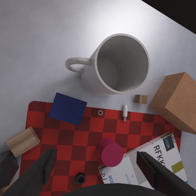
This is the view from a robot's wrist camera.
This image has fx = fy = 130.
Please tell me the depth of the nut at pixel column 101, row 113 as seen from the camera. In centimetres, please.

27.8

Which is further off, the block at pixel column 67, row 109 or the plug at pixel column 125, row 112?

plug

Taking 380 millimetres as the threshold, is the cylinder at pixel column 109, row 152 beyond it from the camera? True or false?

false

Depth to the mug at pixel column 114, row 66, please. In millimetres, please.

286

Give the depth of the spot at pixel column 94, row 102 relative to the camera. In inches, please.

10.9

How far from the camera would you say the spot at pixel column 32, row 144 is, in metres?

0.225

